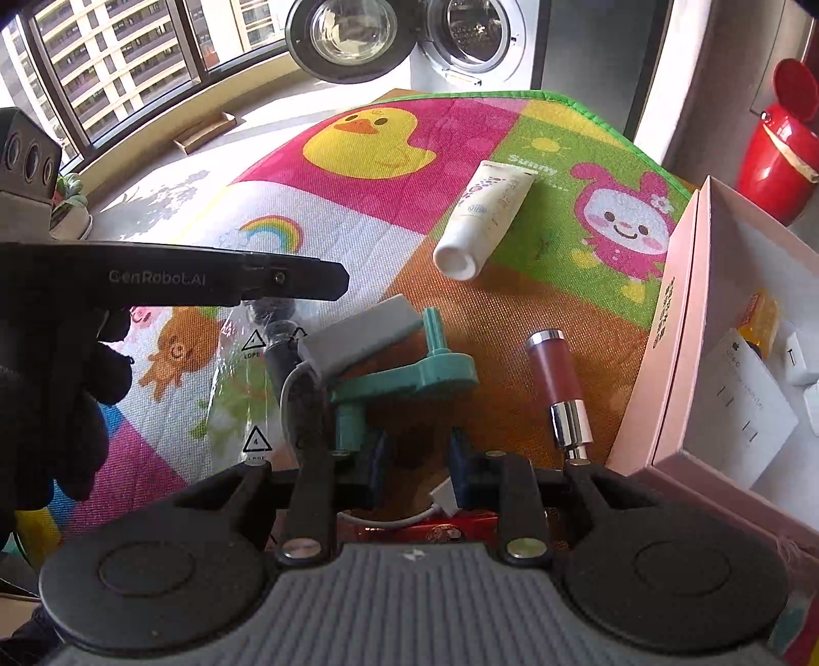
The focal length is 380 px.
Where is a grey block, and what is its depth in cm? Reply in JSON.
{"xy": [358, 333], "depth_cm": 17.9}
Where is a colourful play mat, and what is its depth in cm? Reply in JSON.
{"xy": [388, 204], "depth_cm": 25.6}
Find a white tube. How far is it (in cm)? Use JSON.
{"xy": [484, 220], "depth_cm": 21.1}
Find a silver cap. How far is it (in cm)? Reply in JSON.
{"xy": [570, 422], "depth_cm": 15.9}
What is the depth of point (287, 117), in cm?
139.7
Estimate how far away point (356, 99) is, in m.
1.439
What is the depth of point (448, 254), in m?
0.203
